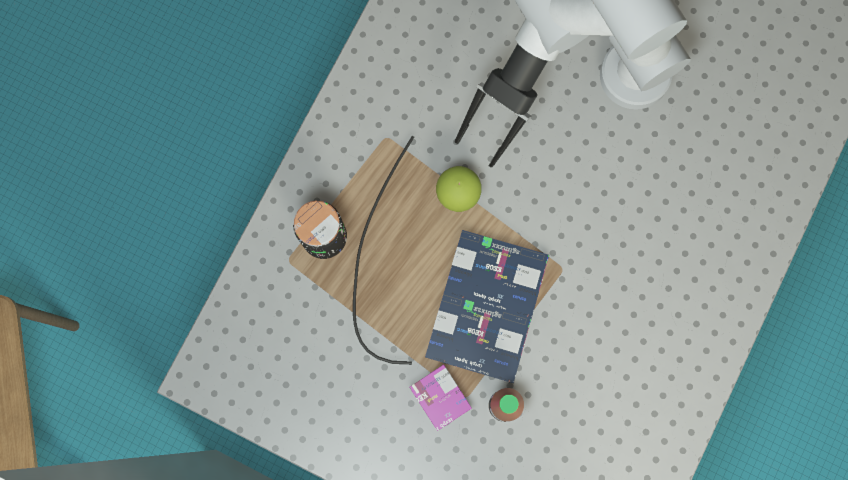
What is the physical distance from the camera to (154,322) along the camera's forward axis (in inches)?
111.64

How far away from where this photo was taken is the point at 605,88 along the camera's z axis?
1.976 metres

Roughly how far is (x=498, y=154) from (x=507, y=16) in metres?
0.314

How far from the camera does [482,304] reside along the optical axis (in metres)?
1.918

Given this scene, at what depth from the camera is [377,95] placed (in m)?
1.999

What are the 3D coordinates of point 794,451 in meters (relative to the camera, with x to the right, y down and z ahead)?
(0.928, 0.530, 2.765)

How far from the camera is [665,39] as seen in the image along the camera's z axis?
1.590 meters

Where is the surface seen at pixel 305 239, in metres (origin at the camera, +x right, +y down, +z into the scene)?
(-0.195, -0.001, 1.814)

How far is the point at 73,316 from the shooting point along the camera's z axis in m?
2.840

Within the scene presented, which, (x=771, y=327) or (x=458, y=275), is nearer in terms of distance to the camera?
(x=458, y=275)

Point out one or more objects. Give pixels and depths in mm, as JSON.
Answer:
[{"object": "box", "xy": [440, 397], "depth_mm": 1875}]

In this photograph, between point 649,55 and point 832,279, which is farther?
point 832,279

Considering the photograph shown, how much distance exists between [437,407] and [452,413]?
0.027 m

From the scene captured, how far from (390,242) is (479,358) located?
0.843 ft

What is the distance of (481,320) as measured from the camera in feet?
6.278

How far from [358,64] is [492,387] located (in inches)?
24.78

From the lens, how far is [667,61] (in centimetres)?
180.5

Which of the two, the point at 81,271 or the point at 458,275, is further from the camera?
the point at 81,271
